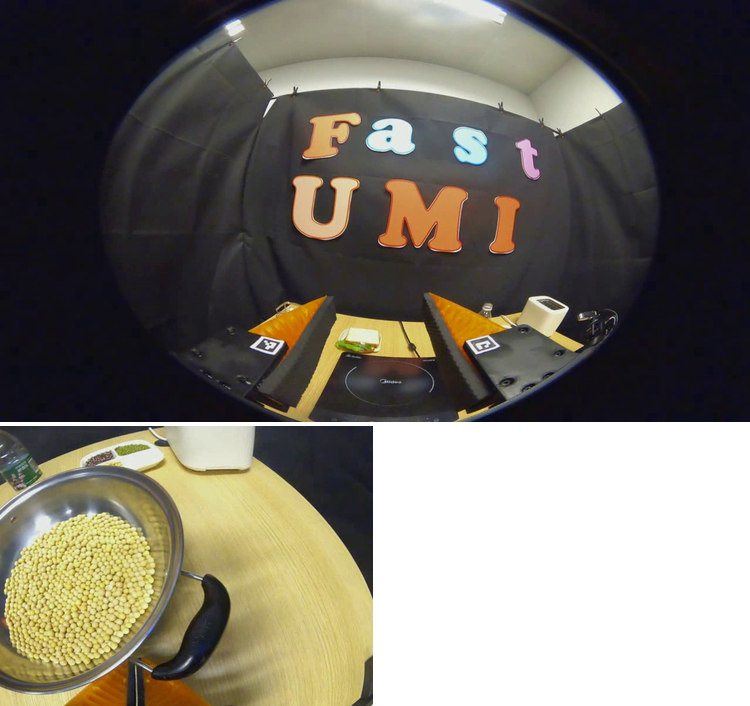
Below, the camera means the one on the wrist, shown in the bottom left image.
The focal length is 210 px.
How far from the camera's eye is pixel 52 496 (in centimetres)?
19.8

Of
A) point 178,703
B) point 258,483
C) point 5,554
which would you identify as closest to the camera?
point 178,703

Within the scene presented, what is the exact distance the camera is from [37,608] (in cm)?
16.0

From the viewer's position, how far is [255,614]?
181 mm

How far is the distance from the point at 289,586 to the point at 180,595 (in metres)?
0.118

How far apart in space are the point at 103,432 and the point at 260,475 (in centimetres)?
50.1

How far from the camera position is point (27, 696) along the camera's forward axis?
0.400 feet

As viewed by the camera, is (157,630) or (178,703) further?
(157,630)

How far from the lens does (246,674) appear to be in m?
0.151

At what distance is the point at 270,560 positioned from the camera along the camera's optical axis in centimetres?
21.3

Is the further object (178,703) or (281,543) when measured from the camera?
(281,543)

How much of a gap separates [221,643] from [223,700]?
60mm

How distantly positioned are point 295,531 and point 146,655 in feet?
0.783

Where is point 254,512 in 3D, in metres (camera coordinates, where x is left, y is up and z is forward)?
(-0.094, 0.079, 0.252)

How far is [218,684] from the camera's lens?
14.6cm

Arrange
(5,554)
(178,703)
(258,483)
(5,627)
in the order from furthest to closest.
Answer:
(258,483) → (5,554) → (5,627) → (178,703)

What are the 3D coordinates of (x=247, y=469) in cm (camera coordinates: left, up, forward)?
(-11.9, 18.9, 31.2)

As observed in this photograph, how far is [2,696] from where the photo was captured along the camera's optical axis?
112 millimetres

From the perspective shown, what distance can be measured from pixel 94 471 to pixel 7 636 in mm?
233

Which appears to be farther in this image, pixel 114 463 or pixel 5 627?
pixel 114 463

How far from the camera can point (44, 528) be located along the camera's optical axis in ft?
0.686

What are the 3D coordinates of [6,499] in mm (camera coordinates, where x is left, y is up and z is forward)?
(429, 201, 326)

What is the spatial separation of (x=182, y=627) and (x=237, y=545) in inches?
4.62
